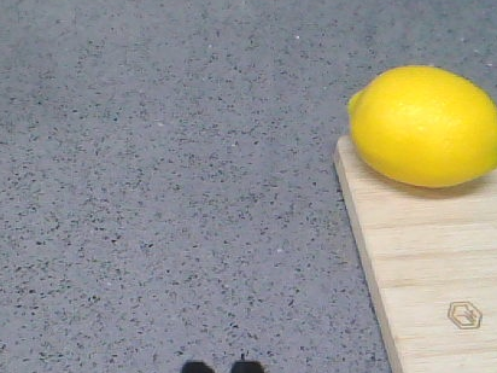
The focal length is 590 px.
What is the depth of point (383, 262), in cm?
33.0
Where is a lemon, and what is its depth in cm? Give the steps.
Position in the image: (427, 127)
Edge pixels: (413, 65), (439, 186)
Size in the image = √((439 - 413)² + (186 - 65)²) = 124 px
Actual size ≈ 7.0 cm
Depth = focal length × actual size / size in the image = 590 × 7.0 / 124 = 33.3 cm
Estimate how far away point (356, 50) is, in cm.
47.5
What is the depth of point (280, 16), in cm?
50.3
